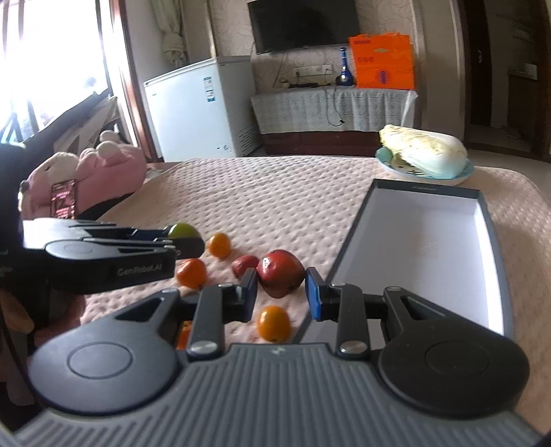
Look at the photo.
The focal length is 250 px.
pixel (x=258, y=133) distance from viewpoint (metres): 2.24
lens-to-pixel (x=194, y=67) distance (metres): 1.65
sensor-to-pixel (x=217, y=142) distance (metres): 1.96
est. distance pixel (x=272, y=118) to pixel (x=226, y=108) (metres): 0.37
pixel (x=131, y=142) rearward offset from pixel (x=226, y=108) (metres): 0.41
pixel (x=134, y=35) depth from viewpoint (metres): 1.72
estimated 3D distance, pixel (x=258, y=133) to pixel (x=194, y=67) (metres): 0.84
